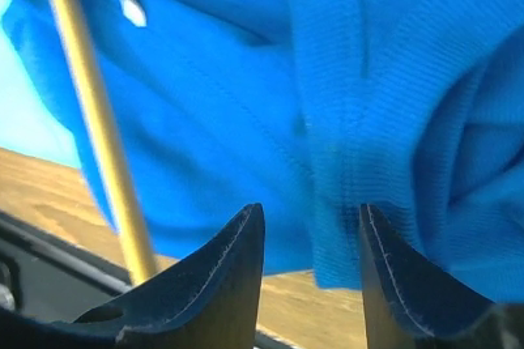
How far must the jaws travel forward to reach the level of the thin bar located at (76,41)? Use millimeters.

70

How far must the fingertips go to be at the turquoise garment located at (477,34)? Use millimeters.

68

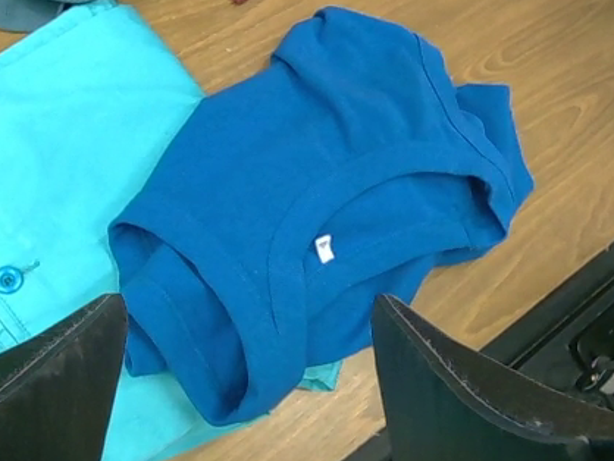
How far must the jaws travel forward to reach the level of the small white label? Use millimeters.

145

